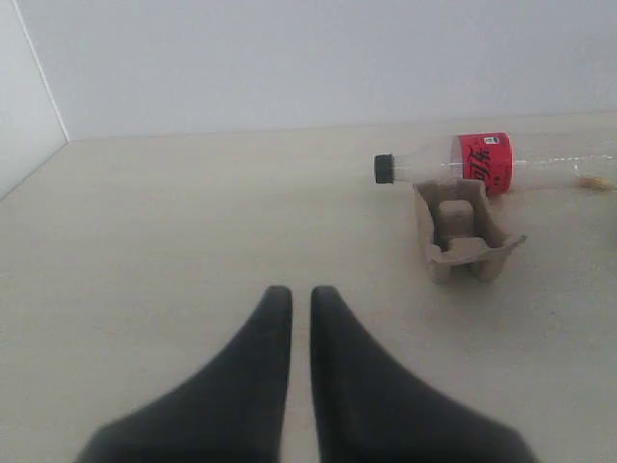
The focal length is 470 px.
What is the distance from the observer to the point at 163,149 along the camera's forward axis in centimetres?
69.7

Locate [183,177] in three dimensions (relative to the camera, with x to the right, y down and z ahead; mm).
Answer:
(-159, -41, 613)

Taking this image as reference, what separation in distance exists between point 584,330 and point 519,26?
1.345 ft

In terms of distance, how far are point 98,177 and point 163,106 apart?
0.14m

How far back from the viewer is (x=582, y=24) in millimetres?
585

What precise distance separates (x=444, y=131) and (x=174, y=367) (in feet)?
1.50

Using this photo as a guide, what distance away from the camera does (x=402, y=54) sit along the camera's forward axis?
0.62 m

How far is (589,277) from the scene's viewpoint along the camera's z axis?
0.38 meters

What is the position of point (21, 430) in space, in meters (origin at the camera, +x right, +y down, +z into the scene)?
(-0.190, 0.147, 0.320)

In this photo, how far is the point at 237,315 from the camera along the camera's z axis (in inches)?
15.22

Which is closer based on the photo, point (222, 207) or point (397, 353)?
point (397, 353)

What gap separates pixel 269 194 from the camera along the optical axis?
1.806ft

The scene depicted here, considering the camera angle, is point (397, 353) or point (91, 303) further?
point (91, 303)

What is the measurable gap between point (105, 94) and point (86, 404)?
1.607ft

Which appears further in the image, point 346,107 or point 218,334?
point 346,107

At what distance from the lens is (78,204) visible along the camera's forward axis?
587mm

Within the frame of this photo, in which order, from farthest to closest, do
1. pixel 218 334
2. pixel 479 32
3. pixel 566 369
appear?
pixel 479 32 → pixel 218 334 → pixel 566 369

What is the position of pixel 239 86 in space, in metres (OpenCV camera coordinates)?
(-0.094, -0.174, 0.668)

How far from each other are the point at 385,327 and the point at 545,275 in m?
0.14

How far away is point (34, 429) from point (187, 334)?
115 millimetres

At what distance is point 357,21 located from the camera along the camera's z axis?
1.981 ft

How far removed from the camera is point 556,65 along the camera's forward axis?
2.021ft

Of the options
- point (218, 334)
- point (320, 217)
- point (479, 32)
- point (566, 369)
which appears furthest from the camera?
point (479, 32)
